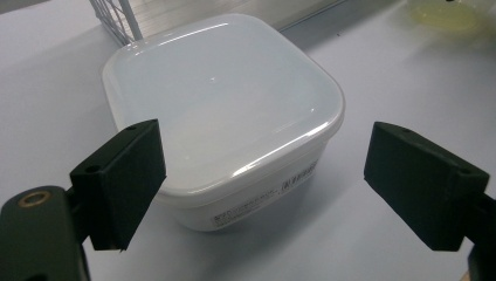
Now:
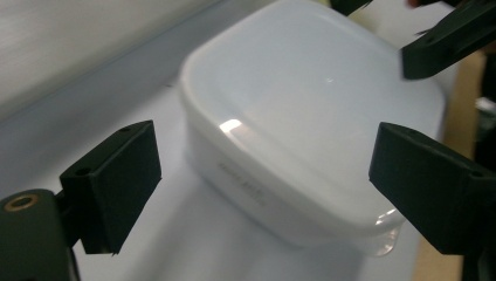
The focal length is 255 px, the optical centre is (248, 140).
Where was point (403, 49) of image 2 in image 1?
moved
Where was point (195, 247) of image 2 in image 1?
[359, 113]
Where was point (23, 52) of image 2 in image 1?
[261, 11]
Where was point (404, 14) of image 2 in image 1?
out of view
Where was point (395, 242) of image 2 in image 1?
out of view
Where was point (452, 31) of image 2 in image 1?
moved
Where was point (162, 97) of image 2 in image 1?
[333, 40]
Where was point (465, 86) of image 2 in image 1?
out of view
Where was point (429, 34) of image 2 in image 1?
moved
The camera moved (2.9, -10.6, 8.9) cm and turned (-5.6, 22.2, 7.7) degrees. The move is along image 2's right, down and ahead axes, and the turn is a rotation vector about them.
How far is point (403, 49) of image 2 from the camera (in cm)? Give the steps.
Same point in image 1: it moved, so can't triangulate
Depth by eye ≈ 12.7 cm
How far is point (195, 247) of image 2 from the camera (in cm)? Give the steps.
Same point in image 1: (359, 113)
Lens distortion: small
Corrected for the turn = (359, 113) rotated by (5.6, -22.2, -7.7) degrees = (249, 83)
Shift in y = 83 − 247 = -164 px
Pixels from centre = 83 − 140 = -57 px
Depth = (focal length × move down − pixels from centre × move ahead) / shift = (255 × (-10.6) − (-57) × 8.9) / (-164) = (-2703 − (-507.3)) / (-164) = -2195.7 / (-164) = 13.4 cm
